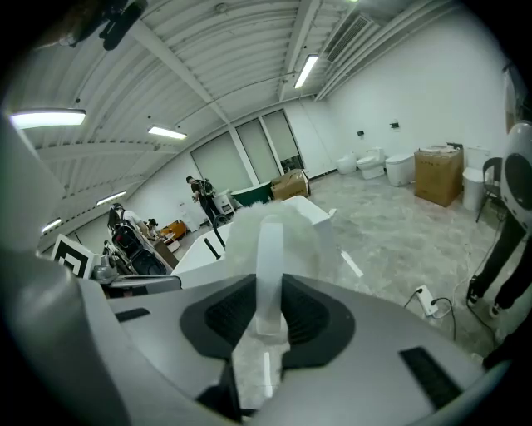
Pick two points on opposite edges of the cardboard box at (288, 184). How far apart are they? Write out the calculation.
Physical size ~ 86.0 cm
Opposite edges: (272, 187), (307, 182)
Size in the image = sqrt((307 - 272)**2 + (187 - 182)**2) = 35 px
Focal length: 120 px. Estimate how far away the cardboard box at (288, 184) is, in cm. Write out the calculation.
Distance from the camera = focal length * physical size / size in the image = 120 * 86.0 / 35 = 294.9 cm
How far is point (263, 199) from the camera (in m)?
3.725
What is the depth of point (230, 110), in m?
2.965
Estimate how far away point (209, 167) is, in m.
4.005
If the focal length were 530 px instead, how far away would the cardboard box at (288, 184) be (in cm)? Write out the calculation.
Distance from the camera = focal length * physical size / size in the image = 530 * 86.0 / 35 = 1302.3 cm
